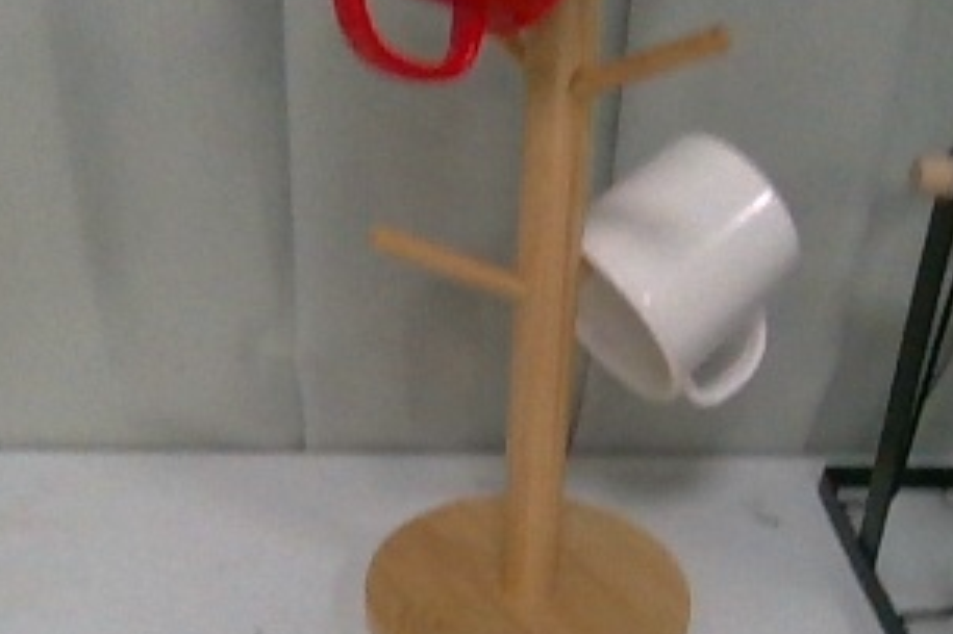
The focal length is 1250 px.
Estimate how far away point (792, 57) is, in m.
0.447
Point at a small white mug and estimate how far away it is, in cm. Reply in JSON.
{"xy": [688, 245], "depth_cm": 40.4}
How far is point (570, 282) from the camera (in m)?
0.400
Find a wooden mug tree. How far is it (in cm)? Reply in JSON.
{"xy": [529, 604], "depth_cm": 46.9}
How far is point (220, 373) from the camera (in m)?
0.541
